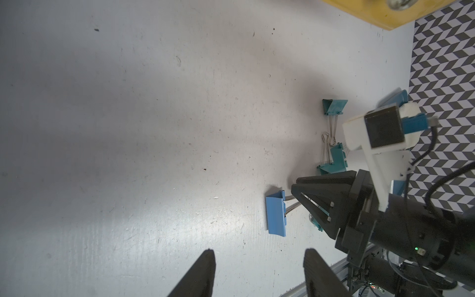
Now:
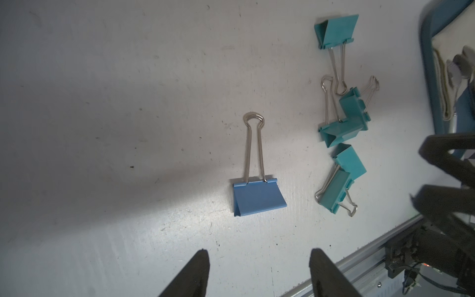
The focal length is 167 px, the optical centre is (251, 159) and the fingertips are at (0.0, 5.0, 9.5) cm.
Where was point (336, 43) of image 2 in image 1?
[333, 113]
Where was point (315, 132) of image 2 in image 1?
[315, 168]
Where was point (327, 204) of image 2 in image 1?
[317, 223]
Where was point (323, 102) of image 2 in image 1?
[322, 148]
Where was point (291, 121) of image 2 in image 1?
[302, 157]
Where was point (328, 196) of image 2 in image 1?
[318, 217]
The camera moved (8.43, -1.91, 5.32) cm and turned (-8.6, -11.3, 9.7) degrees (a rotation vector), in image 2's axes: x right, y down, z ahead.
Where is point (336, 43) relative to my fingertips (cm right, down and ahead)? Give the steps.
Match in image 1: (333, 113)
Lens distortion: small
With the camera's turn undone = (333, 113) rotated by (8.6, 11.3, -9.7) degrees = (373, 57)
Disparity in x = 373 - 336 = 37 px
Pixels from centre = 373 - 251 = 122 px
Depth = (focal length · move right - pixels from centre · move ahead) / disparity = (167 · 8.43 - 122 · 5.32) / 37 = (1407.81 - 649.04) / 37 = 758.77 / 37 = 20.5 cm
Right of the camera ≈ 10.4 cm
Down from the camera ≈ -13.4 cm
Offset = (right, down, depth) - fingertips = (10.4, -13.4, 20.5) - (0.0, 5.0, 9.5) = (10.4, -18.4, 11.0) cm
Between the fingers? no
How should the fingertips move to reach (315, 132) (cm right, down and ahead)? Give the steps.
Match in image 1: (315, 168)
Lens distortion: small
With the camera's turn undone = (315, 168) rotated by (8.6, 11.3, -9.7) degrees = (356, 127)
Disparity in x = 356 - 315 = 41 px
Pixels from centre = 356 - 251 = 105 px
Depth = (focal length · move right - pixels from centre · move ahead) / disparity = (167 · 8.43 - 105 · 5.32) / 41 = (1407.81 - 558.6) / 41 = 849.21 / 41 = 20.7 cm
Right of the camera ≈ 8.0 cm
Down from the camera ≈ -3.2 cm
Offset = (right, down, depth) - fingertips = (8.0, -3.2, 20.7) - (0.0, 5.0, 9.5) = (8.0, -8.2, 11.2) cm
Between the fingers? no
